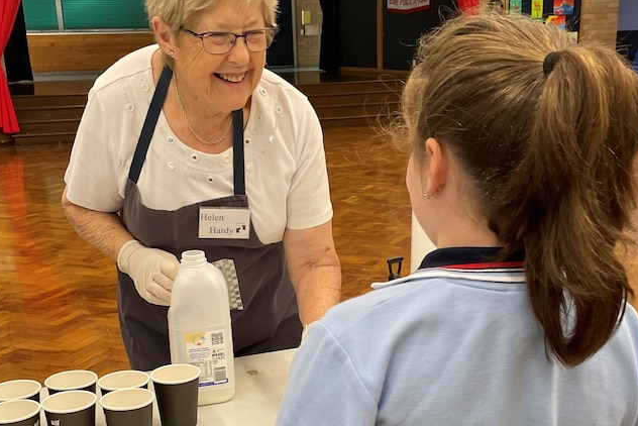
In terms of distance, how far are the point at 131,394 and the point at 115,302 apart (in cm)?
275

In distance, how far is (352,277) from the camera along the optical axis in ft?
12.8

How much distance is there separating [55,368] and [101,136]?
5.95 feet

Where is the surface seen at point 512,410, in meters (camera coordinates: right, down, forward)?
(0.19, 0.20, 0.68)

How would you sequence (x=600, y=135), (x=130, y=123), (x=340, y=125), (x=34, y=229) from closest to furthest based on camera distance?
(x=600, y=135) < (x=130, y=123) < (x=34, y=229) < (x=340, y=125)

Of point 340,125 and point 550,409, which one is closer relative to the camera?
point 550,409

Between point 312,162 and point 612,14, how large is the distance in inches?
464

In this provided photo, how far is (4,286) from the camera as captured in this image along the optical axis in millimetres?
3943

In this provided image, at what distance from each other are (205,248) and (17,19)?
35.9 feet

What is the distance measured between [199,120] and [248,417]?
668mm

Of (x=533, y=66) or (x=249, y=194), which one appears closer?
(x=533, y=66)

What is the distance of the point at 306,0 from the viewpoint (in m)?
15.0

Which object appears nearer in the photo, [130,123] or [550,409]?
[550,409]

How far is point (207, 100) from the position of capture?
1.45m

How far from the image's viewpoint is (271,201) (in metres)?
1.55

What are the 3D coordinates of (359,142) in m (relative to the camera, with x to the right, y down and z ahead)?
(0.52, -0.89, 8.63)

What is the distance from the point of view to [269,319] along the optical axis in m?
1.66

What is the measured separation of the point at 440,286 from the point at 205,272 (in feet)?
2.02

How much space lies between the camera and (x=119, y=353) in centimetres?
313

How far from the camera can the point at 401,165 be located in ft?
23.9

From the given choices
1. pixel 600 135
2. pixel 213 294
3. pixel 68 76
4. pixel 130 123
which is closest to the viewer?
pixel 600 135

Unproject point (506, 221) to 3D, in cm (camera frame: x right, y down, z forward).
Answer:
(19, 1, 68)

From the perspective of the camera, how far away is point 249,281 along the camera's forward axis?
1.61m
